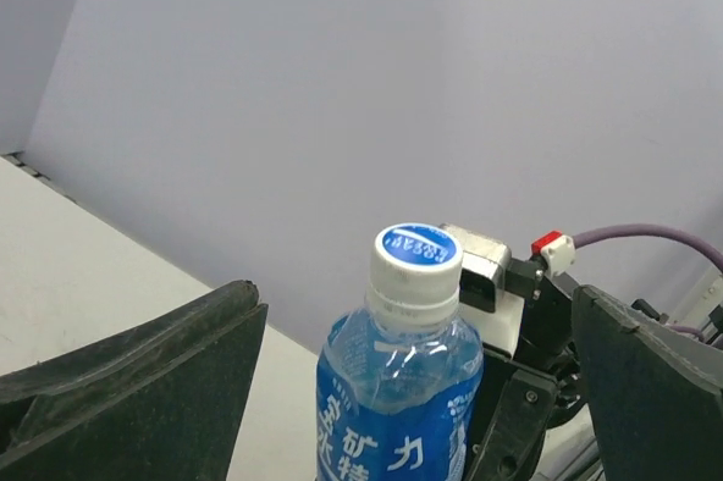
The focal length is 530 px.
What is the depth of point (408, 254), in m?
0.163
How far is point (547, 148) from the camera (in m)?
0.772
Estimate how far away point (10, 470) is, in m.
0.062
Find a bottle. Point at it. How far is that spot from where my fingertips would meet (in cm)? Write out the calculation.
Where the fingertips would meet: pixel (413, 292), depth ≈ 14.9 cm
Bottle: pixel (401, 357), depth ≈ 17.2 cm
Ahead = object depth - fingertip depth = 17.2 - 14.9 = 2.3 cm
Right of the fingertips ≈ -0.5 cm
Down from the fingertips ≈ 2.4 cm
Straight-line distance = sqrt(ahead^2 + right^2 + down^2) = sqrt(2.3^2 + (-0.5)^2 + 2.4^2) = 3.4 cm
